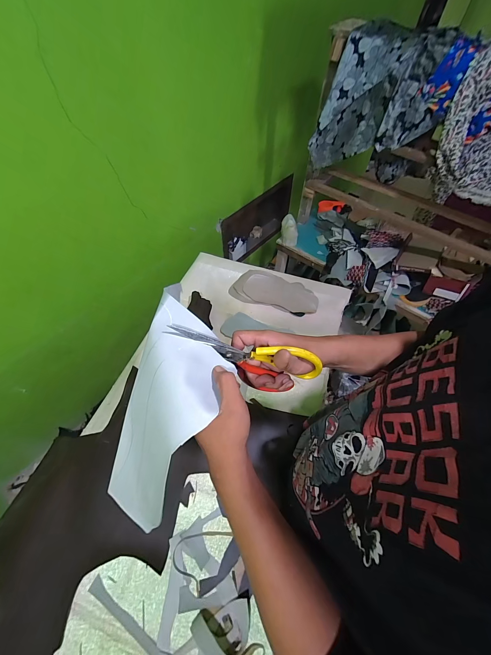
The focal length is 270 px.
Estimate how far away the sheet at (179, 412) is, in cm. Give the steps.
Edges: (203, 322), (127, 516)
Real span ≈ 24.8 cm
Span in the image = √((203 − 127)² + (516 − 322)²) = 208 px
Distance = focal length × real span / span in the image = 270 × 24.8 / 208 = 32.2 cm
